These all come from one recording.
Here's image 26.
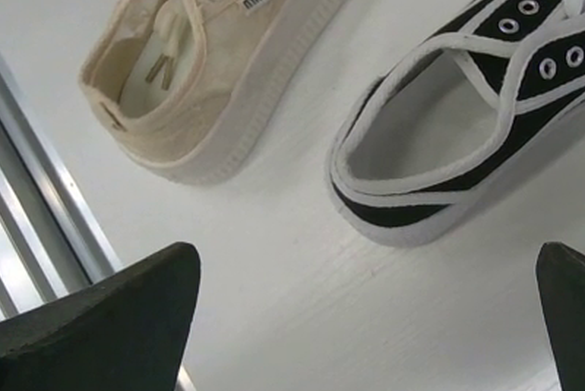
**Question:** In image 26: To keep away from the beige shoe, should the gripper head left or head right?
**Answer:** right

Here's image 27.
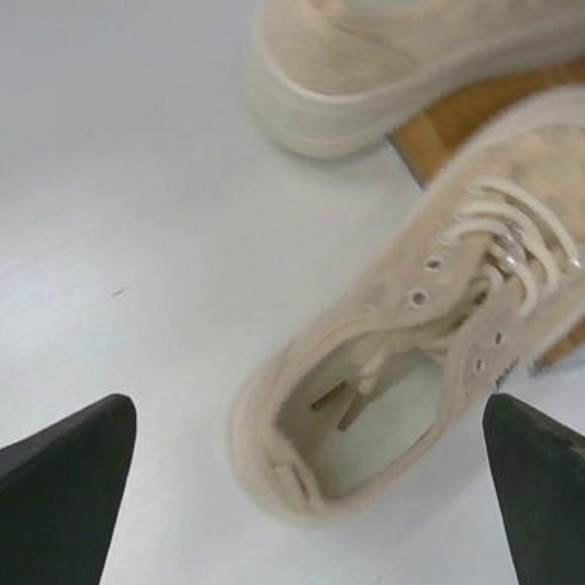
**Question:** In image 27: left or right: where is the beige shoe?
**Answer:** right

